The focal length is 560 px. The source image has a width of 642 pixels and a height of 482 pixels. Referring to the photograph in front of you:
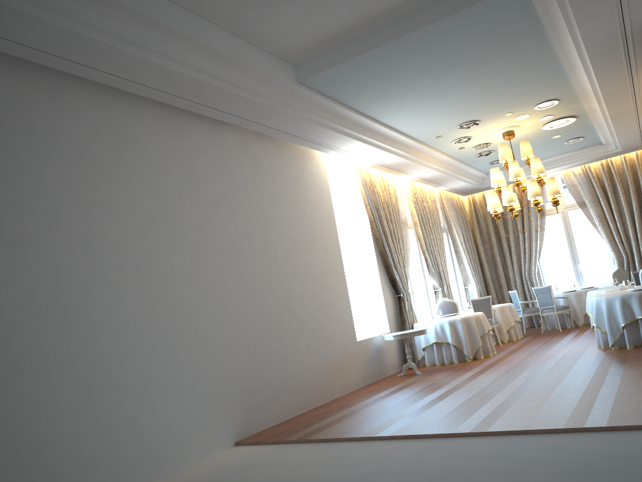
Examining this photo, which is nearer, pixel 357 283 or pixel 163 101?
pixel 163 101

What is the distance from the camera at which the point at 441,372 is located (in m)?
9.57

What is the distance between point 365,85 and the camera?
7735mm

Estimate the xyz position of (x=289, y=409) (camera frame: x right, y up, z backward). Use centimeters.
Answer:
(-43, -232, -765)

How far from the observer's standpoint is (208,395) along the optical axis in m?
6.43

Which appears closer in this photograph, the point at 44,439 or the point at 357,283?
the point at 44,439

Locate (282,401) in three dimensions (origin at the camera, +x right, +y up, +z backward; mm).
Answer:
(-524, -2176, -7554)

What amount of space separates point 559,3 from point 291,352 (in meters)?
5.48

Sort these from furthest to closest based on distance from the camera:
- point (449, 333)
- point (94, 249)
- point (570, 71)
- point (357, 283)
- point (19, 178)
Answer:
point (357, 283), point (449, 333), point (570, 71), point (94, 249), point (19, 178)

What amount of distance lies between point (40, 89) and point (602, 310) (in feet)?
28.1

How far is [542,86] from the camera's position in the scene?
29.6 feet

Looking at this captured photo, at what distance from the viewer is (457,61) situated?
7473mm

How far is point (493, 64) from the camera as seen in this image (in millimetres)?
7794

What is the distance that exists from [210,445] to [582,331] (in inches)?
362

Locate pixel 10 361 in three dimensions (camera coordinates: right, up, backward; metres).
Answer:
(-2.59, -1.00, -4.63)

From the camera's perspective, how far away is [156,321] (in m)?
6.02

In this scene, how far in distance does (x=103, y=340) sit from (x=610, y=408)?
4.84 metres

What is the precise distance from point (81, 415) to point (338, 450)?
2444 mm

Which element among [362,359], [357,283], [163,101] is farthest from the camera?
[357,283]

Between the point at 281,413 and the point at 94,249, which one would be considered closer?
the point at 94,249

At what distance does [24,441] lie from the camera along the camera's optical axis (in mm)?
4581

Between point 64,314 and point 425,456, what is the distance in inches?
137

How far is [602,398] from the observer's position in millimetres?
5608
